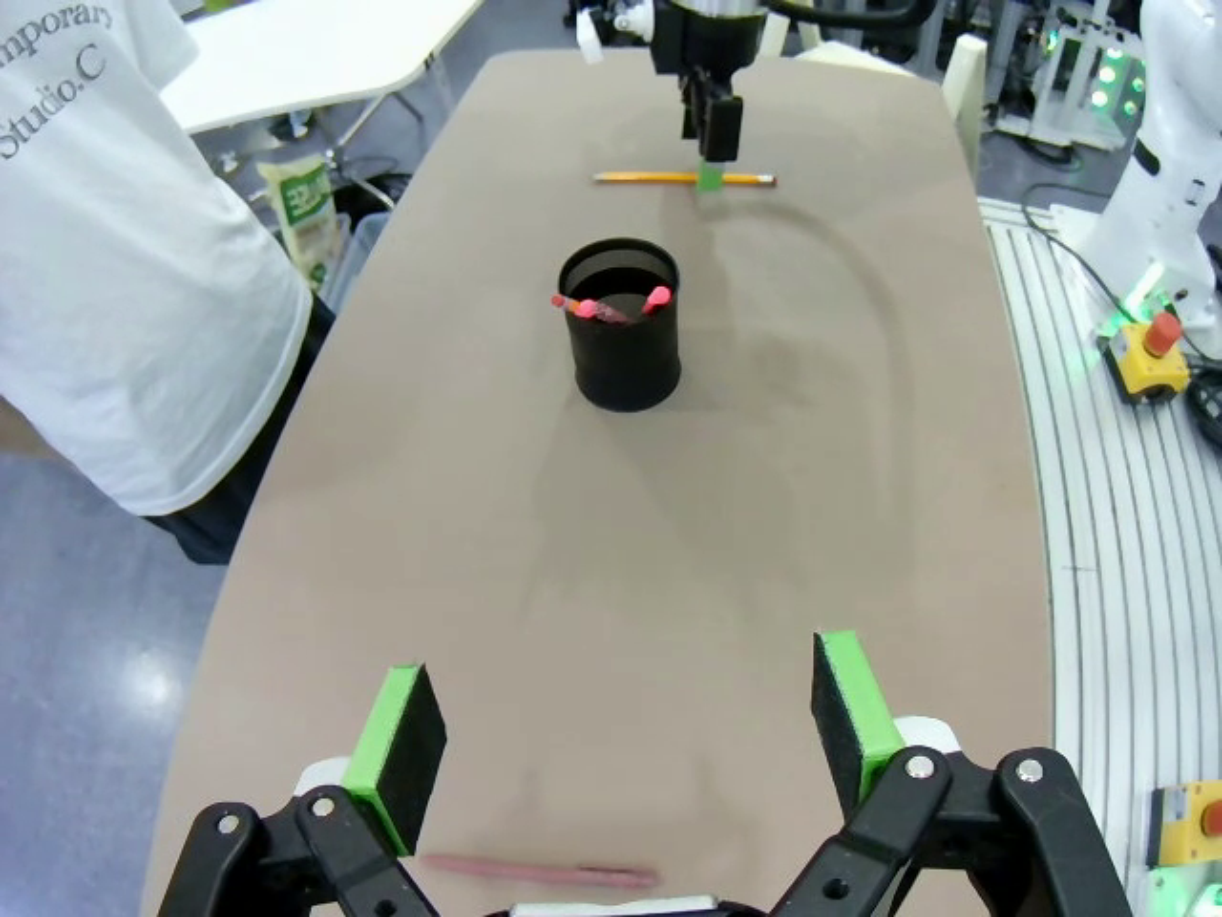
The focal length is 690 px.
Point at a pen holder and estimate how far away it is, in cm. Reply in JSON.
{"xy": [623, 350], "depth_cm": 45.6}
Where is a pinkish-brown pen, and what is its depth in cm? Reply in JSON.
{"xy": [539, 875], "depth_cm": 36.3}
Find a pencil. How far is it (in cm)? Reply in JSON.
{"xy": [682, 178], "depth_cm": 64.7}
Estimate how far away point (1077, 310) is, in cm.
70.5
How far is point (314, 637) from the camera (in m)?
0.45
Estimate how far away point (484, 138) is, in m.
0.72
